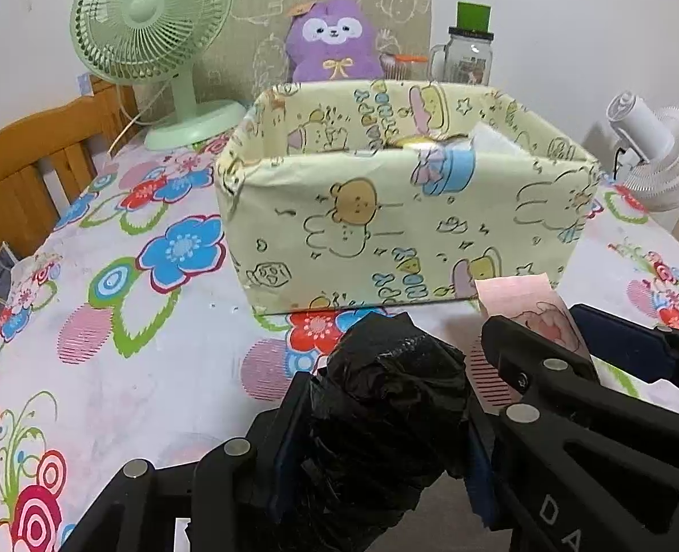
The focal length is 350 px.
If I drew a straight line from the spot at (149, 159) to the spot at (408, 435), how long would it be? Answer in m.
0.498 m.
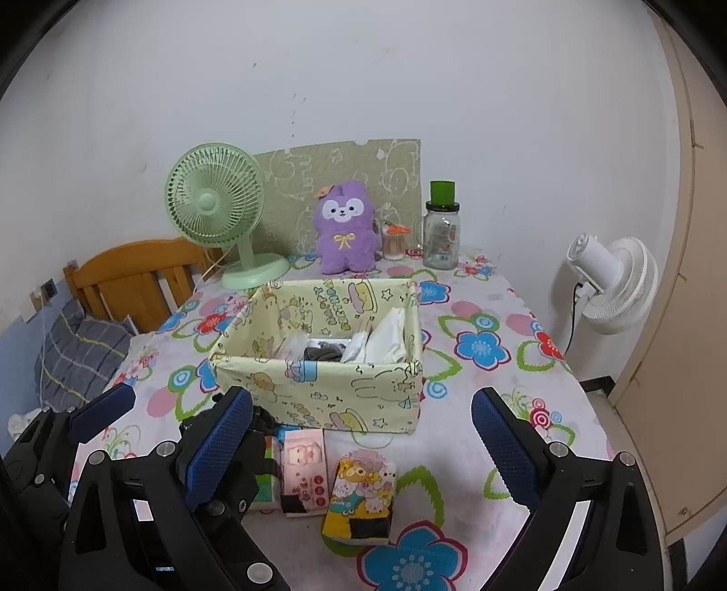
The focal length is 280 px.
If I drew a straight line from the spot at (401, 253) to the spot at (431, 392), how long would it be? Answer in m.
0.410 m.
